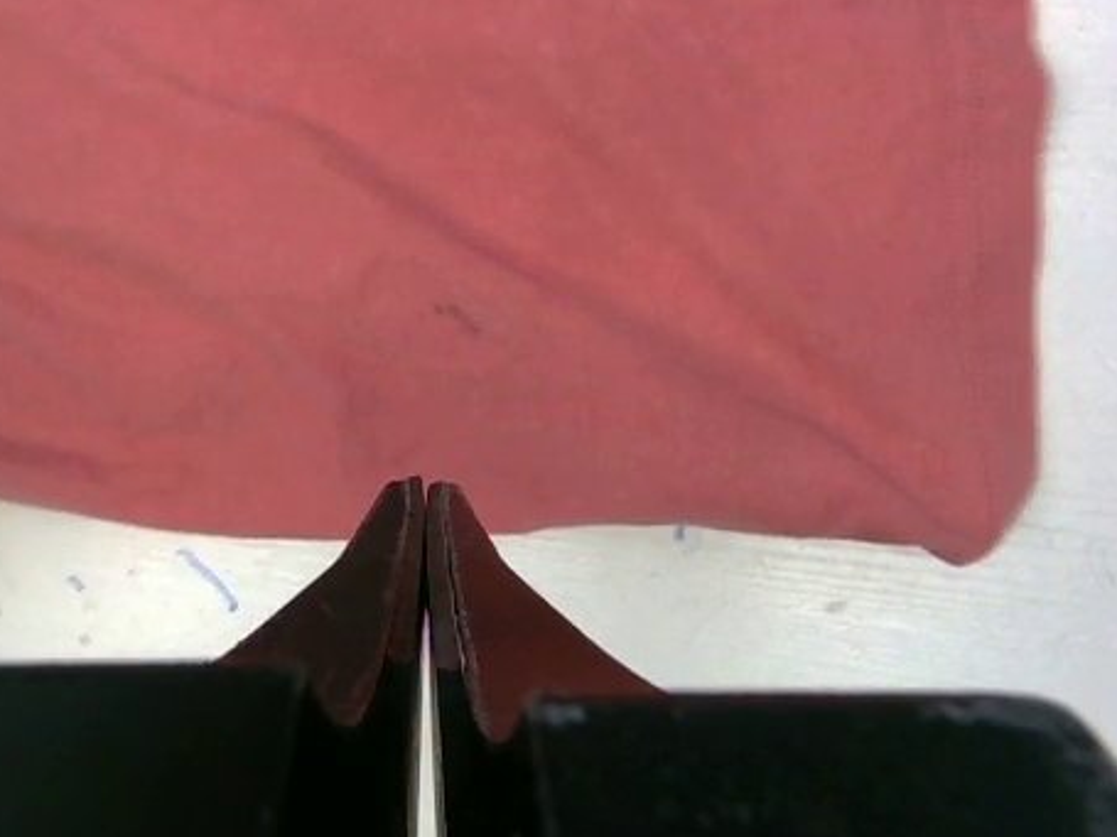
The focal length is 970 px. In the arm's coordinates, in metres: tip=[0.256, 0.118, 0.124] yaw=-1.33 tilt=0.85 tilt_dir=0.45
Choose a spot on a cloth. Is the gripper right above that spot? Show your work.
Cloth: at (222, 158)
Going straight down, the gripper lands at: (525, 435)
Offset right in the image ≈ -0.083 m
Offset up in the image ≈ 0.075 m
Image right, in the arm's axes = (cos(yaw), sin(yaw)) = (cos(-1.33), sin(-1.33)) = (0.238, -0.971)
Image up, in the arm's axes = (-sin(yaw), cos(yaw)) = (0.971, 0.238)
Move = offset right × image right + offset up × image up = -0.083 × (0.238, -0.971) + 0.075 × (0.971, 0.238) = (0.053, 0.098) m
New position = tip + move = (0.256, 0.118) + (0.053, 0.098) = (0.309, 0.216) m
Distance to move = √(0.053² + 0.098²) = 0.111 m
Lined up (within 0.02 m)? 0.111 ≥ 0.02, so no
